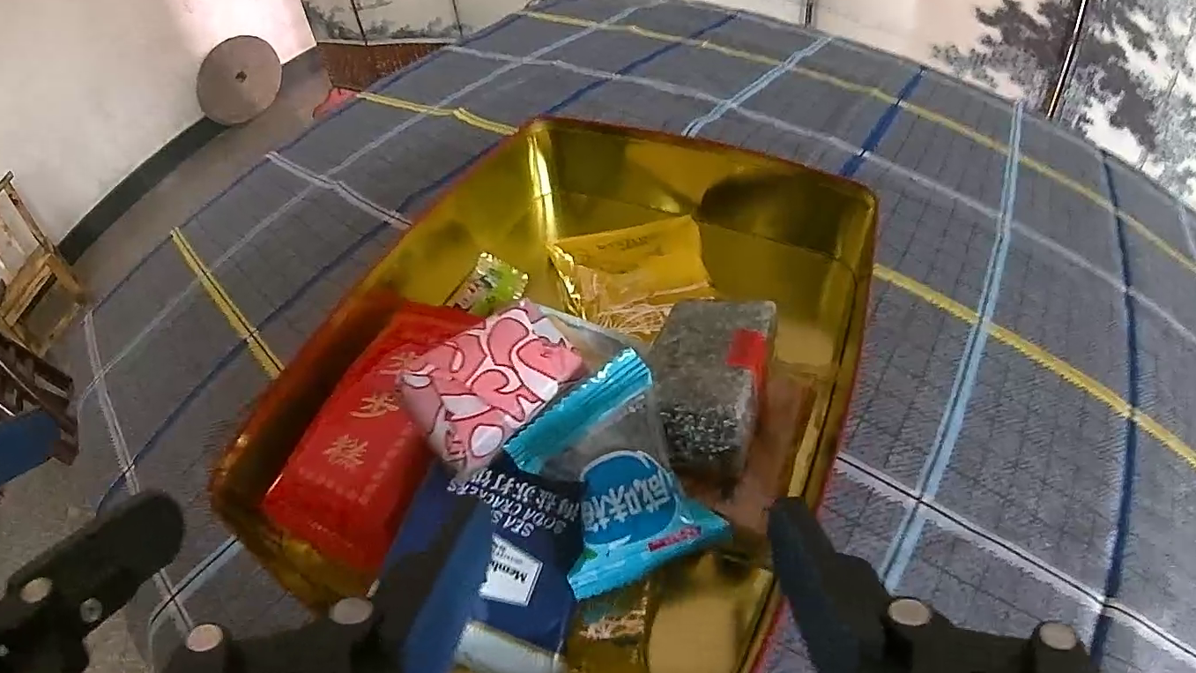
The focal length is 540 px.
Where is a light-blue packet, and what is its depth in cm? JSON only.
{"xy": [602, 435], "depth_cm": 13.5}
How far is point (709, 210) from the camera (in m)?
0.26
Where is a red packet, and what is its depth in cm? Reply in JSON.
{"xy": [347, 482], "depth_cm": 14.8}
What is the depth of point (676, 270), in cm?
21.6
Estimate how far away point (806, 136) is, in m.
0.33
